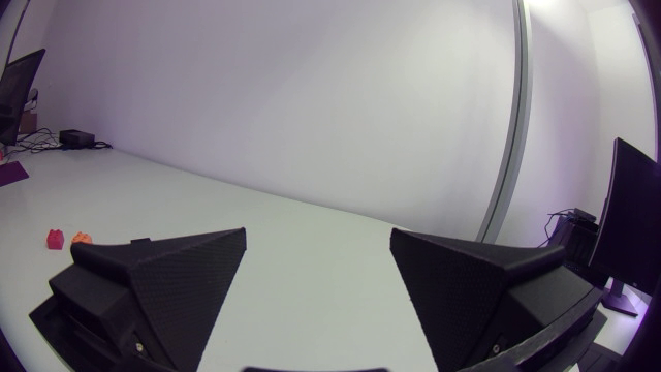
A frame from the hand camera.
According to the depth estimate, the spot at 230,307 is 26 centimetres from the camera.
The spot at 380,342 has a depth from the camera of 25 centimetres.
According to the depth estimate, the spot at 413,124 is 75 centimetres from the camera.
